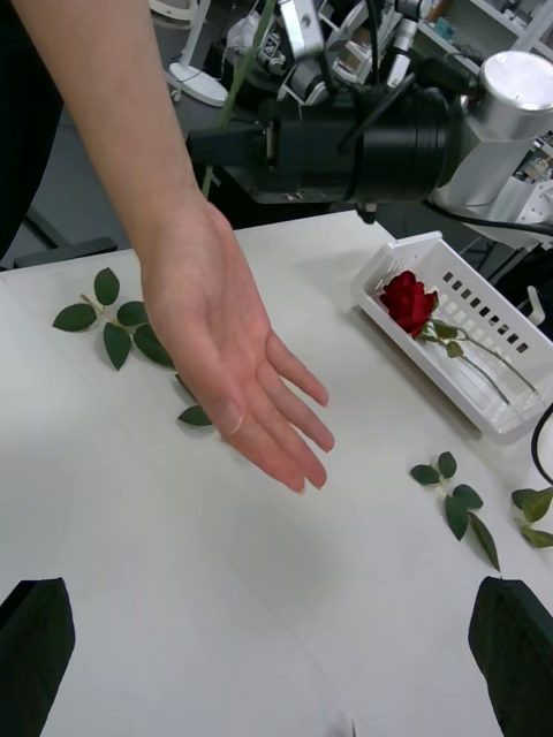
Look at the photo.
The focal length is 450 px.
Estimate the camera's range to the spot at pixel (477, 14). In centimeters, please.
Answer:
Roughly 444.3 cm.
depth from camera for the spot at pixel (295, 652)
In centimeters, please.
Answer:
Its depth is about 38.0 cm.
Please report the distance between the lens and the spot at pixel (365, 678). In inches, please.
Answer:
15.6 in from the camera.
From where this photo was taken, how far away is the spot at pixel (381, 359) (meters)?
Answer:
That's 0.735 m.
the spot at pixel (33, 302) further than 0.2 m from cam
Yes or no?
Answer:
yes
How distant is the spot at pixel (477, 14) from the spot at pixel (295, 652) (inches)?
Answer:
Looks like 232.0 in.
